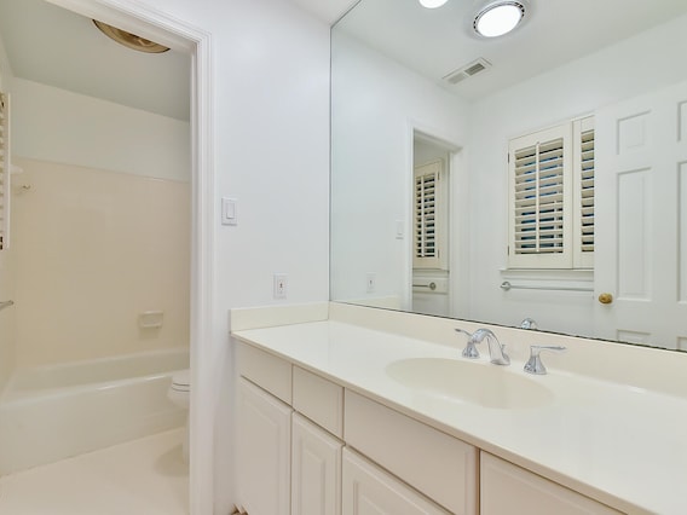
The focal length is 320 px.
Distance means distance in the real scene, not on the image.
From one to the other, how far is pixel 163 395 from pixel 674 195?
267cm

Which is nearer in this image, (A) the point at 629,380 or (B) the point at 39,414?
(A) the point at 629,380

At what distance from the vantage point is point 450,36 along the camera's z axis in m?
1.28

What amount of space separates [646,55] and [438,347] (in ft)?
3.40

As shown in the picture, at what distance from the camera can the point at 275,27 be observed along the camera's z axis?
154 centimetres

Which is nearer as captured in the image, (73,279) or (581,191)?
(581,191)

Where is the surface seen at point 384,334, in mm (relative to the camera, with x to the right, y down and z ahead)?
(181, 340, 1408)

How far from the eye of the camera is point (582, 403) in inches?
27.6

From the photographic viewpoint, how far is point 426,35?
1.38m

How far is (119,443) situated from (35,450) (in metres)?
0.38

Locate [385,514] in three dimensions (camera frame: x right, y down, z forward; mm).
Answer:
(97, 590, 730)

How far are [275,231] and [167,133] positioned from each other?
1948mm

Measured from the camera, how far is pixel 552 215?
1.00m

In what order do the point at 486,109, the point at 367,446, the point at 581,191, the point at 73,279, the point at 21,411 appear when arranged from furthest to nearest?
the point at 73,279 → the point at 21,411 → the point at 486,109 → the point at 581,191 → the point at 367,446

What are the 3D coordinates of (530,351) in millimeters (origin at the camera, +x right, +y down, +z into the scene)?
(574, 287, 969)

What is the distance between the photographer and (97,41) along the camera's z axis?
1.77 m

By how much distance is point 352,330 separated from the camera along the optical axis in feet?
4.82

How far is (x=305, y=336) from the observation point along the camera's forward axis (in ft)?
4.35

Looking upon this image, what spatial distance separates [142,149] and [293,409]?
258 cm

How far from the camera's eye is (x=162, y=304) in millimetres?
2746

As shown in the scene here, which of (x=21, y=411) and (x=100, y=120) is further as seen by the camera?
(x=100, y=120)

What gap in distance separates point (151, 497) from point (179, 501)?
0.48 ft

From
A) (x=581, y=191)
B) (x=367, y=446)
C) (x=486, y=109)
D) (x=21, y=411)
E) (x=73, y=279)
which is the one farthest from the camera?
(x=73, y=279)
